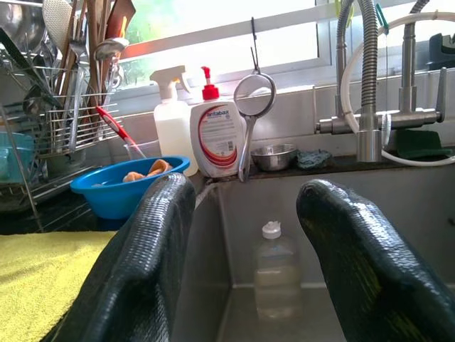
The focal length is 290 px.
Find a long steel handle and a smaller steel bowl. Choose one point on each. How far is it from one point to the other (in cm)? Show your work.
Long steel handle: at (244, 165), depth ≈ 49.9 cm
Smaller steel bowl: at (274, 157), depth ≈ 48.3 cm
Offset in the image plane ≈ 5.2 cm
Depth offset = 49.9 - 48.3 = 1.6 cm
Total distance = √(offset in the image plane² + depth offset²) = √(5.2² + 1.6²) = 5.4 cm
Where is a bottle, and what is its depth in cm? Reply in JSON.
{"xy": [171, 114], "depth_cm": 51.4}
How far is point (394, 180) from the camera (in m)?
0.450
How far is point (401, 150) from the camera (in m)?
0.464
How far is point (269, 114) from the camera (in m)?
0.522
